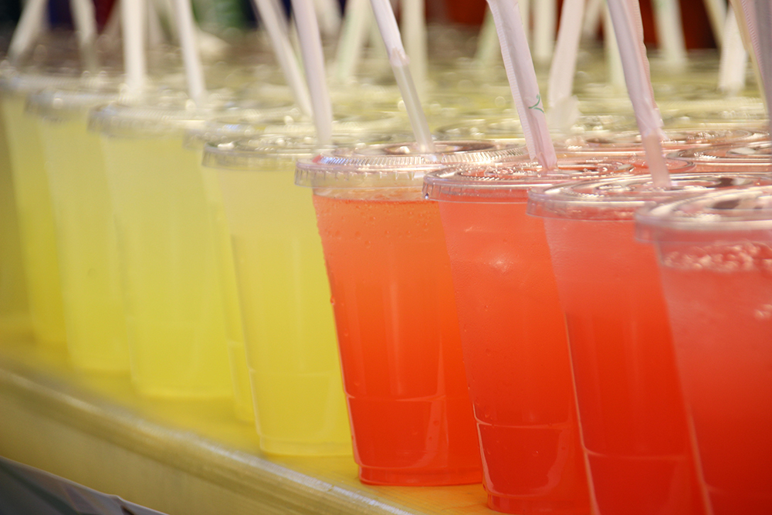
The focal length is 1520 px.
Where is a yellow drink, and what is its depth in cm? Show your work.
Location: (286, 309)
Edges: (258, 160), (311, 452)
Size in the image = √((311 − 258)² + (452 − 160)²) = 297 px
True size ≈ 14.1 cm
Distance = focal length × true size ÷ size in the image = 1520 × 14.1 ÷ 297 = 72.2 cm
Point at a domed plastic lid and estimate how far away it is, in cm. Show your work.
Location: (394, 163)
Edges: (295, 175), (523, 149)
Size in the image = √((523 − 295)² + (175 − 149)²) = 229 px
True size ≈ 10.0 cm
Distance = focal length × true size ÷ size in the image = 1520 × 10.0 ÷ 229 = 66.4 cm
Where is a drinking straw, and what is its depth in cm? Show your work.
Location: (732, 57)
Edges: (731, 6), (732, 94)
Size in the image = √((732 − 731)² + (94 − 6)²) = 88 px
True size ≈ 5.3 cm
Distance = focal length × true size ÷ size in the image = 1520 × 5.3 ÷ 88 = 91.5 cm
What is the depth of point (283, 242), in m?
0.712
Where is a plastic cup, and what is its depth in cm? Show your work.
Location: (395, 310)
Edges: (374, 146), (421, 484)
Size in the image = √((421 − 374)² + (484 − 146)²) = 341 px
True size ≈ 14.9 cm
Distance = focal length × true size ÷ size in the image = 1520 × 14.9 ÷ 341 = 66.4 cm
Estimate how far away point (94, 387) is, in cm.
89.2
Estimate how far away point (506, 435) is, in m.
0.618
